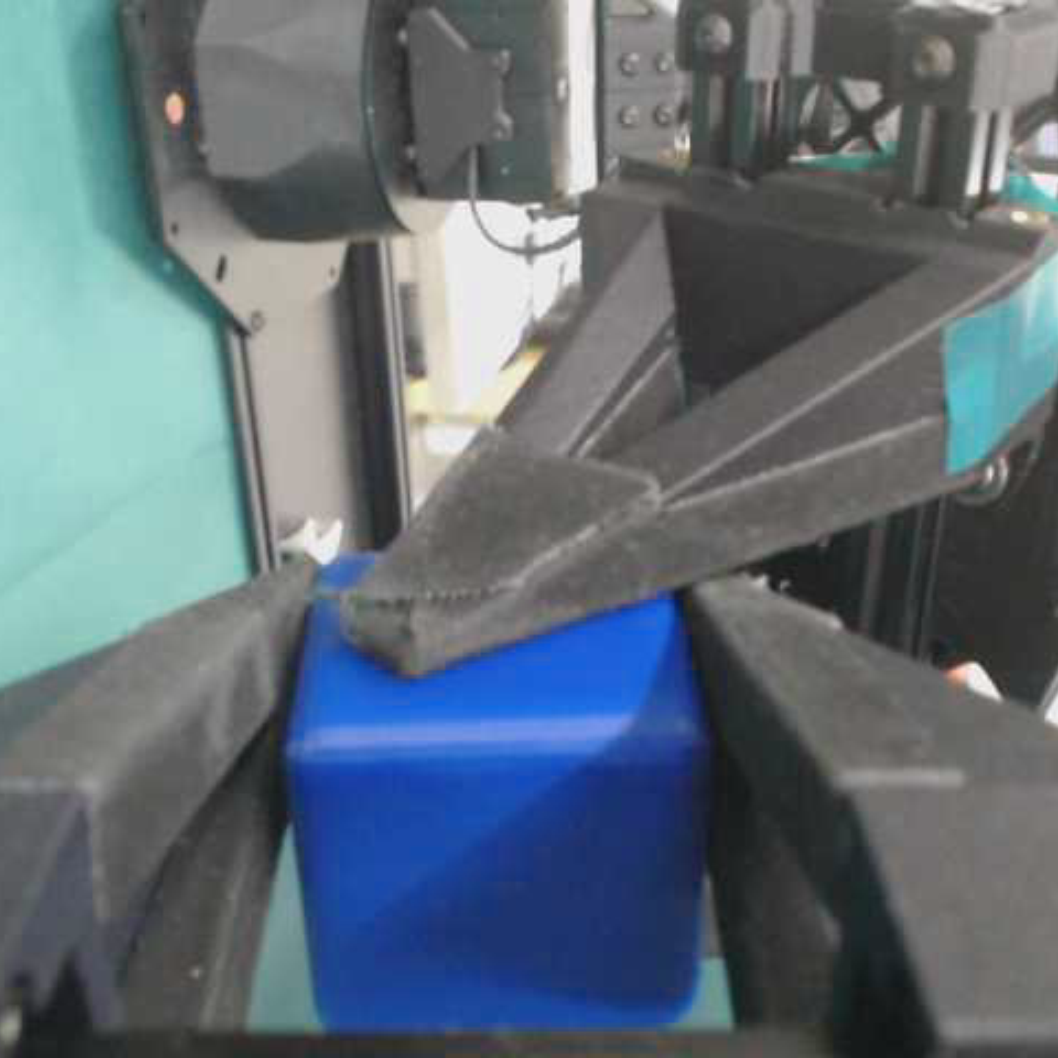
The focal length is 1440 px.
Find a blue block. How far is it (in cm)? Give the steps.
Location: (499, 814)
Opposite edges: (292, 817), (706, 812)
Span in pixels = sqrt((706 - 292)**2 + (817 - 812)**2) = 414 px
Real span ~ 3.6 cm
Depth = focal length * real span / span in pixels = 1440 * 3.6 / 414 = 12.5 cm
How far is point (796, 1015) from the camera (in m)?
0.11
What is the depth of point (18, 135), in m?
0.47
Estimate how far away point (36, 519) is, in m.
0.51
